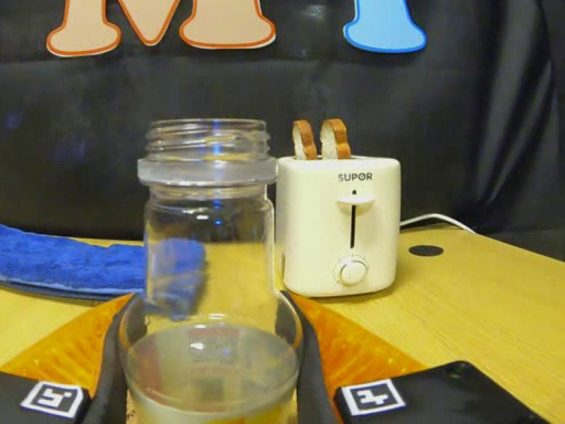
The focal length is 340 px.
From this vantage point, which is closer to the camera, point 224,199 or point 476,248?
point 224,199

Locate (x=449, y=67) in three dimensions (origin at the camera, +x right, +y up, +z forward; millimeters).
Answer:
(346, 290, 524)

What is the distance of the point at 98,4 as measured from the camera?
1.183 ft

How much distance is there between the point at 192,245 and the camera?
0.307ft

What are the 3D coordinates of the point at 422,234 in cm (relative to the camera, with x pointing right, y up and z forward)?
(27.4, -5.9, 60.3)

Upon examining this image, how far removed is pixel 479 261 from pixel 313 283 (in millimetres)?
296

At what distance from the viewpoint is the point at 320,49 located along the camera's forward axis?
47.5cm

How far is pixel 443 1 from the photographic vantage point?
1.525 ft

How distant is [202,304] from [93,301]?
0.276 m

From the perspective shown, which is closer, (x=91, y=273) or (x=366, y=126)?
(x=91, y=273)

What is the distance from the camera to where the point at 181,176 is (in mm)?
88

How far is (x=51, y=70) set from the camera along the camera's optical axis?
0.384 m

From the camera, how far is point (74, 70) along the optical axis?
0.398m

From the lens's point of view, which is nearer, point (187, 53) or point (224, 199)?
point (224, 199)

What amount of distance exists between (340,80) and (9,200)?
0.632 metres

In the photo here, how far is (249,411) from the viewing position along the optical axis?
8.7 cm

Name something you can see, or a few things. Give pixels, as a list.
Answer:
- clear water bottle (208, 294)

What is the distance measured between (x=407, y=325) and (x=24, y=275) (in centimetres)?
40.4
